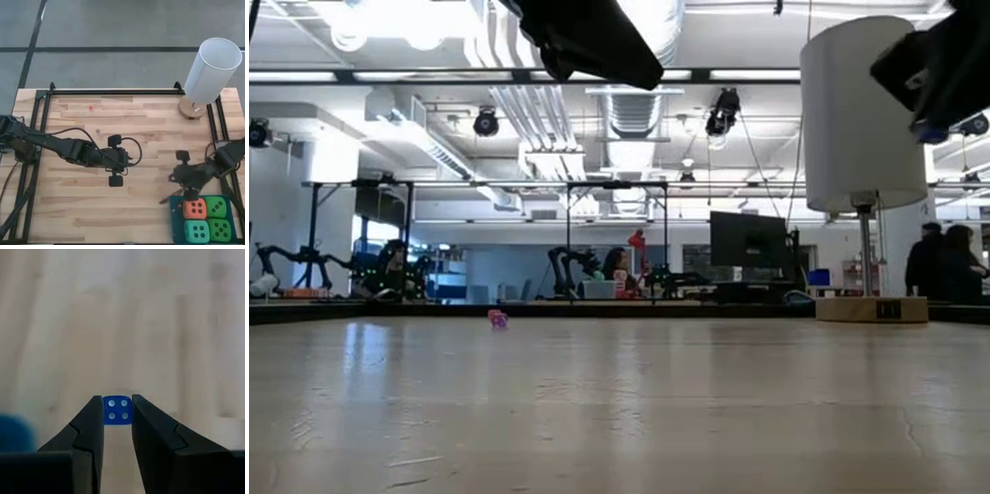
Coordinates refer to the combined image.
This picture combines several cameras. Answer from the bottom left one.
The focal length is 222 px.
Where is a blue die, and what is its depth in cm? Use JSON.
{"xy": [118, 409], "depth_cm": 10.3}
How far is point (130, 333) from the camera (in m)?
0.266
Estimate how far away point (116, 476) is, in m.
0.214
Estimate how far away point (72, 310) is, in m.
0.272
